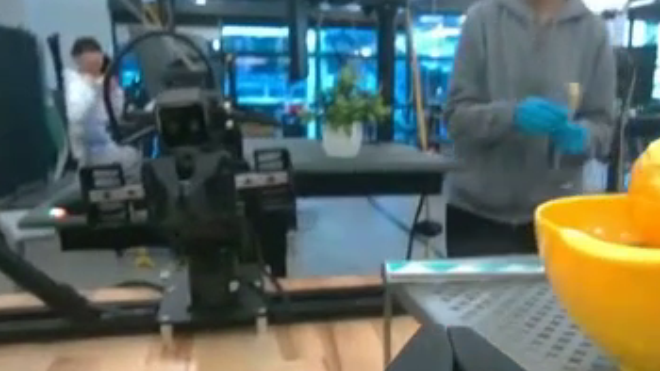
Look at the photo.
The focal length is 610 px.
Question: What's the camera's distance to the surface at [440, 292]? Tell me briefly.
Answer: The camera is separated from the surface at [440, 292] by 38.6 cm.

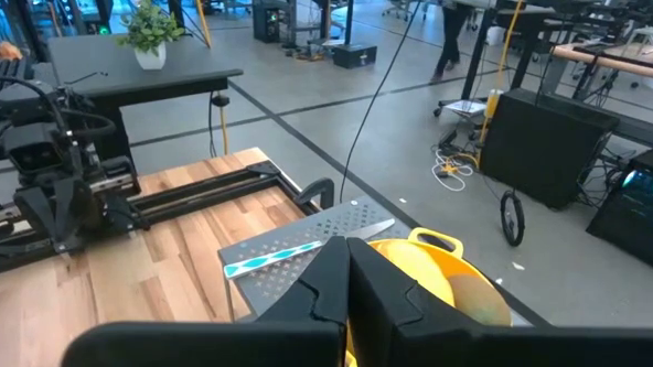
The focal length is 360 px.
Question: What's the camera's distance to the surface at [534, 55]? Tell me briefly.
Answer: The camera is separated from the surface at [534, 55] by 330.1 cm.

